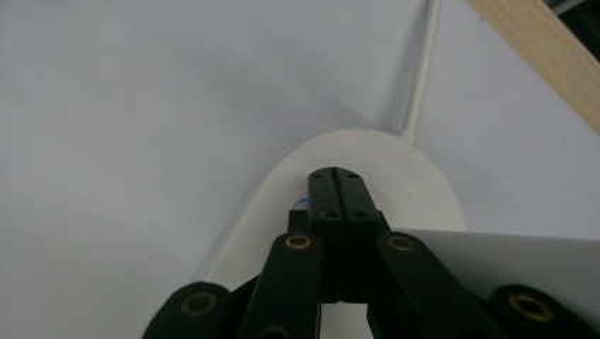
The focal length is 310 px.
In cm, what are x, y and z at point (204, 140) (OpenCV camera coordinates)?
(-4.1, -1.2, 13.2)

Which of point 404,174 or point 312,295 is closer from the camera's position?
point 312,295

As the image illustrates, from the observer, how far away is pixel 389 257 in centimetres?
6.3

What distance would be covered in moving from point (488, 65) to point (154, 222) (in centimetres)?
20.8

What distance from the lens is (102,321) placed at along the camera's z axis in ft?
0.37

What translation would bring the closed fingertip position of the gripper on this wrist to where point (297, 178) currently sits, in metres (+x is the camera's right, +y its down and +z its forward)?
(-0.009, -0.003, 0.001)

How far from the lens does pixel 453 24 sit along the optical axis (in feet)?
0.62

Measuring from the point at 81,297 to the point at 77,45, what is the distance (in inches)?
3.83

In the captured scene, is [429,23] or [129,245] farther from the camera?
[429,23]

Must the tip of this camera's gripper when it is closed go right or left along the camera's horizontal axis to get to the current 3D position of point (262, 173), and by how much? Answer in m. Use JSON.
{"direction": "left", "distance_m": 0.025}

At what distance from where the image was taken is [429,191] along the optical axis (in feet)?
0.43

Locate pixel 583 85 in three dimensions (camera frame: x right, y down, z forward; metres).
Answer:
(0.227, -0.067, 0.244)

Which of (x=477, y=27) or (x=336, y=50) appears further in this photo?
(x=477, y=27)

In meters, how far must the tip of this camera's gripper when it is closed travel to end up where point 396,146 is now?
0.04

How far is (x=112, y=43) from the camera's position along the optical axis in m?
0.13

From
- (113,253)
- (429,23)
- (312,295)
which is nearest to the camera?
(312,295)

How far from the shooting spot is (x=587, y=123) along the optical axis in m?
0.23

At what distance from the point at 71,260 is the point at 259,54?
114mm

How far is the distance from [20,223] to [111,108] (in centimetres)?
5.2

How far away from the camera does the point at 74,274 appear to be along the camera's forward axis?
11.1 centimetres

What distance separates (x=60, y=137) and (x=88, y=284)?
0.06 m

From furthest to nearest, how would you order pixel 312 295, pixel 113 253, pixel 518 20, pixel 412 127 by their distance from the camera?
pixel 518 20, pixel 412 127, pixel 113 253, pixel 312 295

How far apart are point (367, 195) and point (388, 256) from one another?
0.075 feet

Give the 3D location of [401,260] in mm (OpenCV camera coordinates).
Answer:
(21, 19, 62)

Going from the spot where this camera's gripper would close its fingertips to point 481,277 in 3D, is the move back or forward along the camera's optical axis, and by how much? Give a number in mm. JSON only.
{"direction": "back", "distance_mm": 49}

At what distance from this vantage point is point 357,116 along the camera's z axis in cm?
15.7

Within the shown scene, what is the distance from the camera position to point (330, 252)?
0.244 feet
